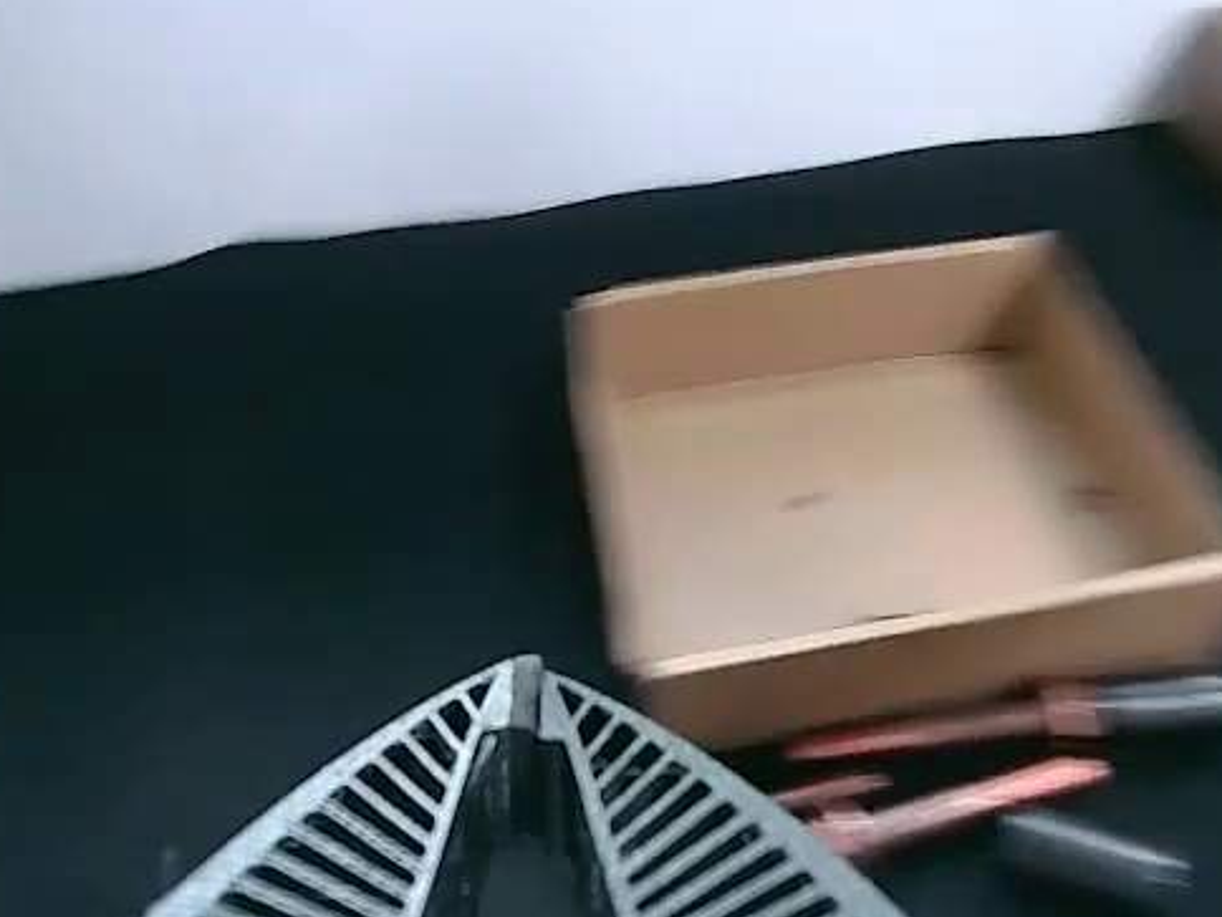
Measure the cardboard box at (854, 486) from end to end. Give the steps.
Real span ≈ 16.6 cm
Edge pixels: (594, 530), (1185, 431)
Apparent span = √((1185 − 594)² + (530 − 431)²) = 599 px
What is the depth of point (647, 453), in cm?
36.4
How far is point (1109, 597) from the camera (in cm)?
26.6
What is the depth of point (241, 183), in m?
0.453
